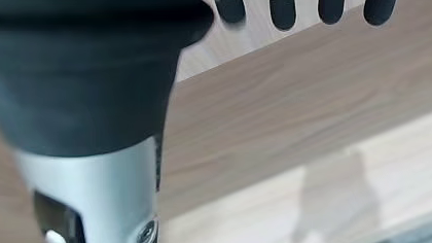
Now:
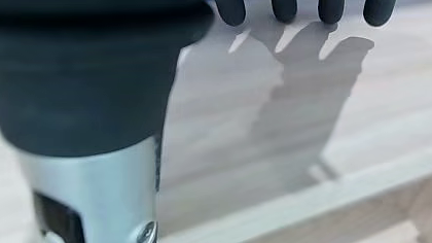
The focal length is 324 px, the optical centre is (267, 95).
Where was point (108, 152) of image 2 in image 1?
on the gripper
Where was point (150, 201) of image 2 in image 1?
on the gripper
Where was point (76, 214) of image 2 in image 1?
on the gripper
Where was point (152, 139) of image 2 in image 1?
on the gripper
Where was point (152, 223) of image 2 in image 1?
on the gripper
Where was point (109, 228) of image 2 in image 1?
on the gripper
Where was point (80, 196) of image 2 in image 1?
on the gripper
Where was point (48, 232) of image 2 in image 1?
on the gripper
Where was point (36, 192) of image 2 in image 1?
on the gripper
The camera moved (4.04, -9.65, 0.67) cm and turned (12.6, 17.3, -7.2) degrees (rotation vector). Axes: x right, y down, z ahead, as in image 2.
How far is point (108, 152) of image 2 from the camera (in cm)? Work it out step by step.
In image 1: it moves with the camera, so can't triangulate
Depth ≈ 6.6 cm
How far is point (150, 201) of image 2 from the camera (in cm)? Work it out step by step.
In image 1: it moves with the camera, so can't triangulate
Depth ≈ 8.5 cm
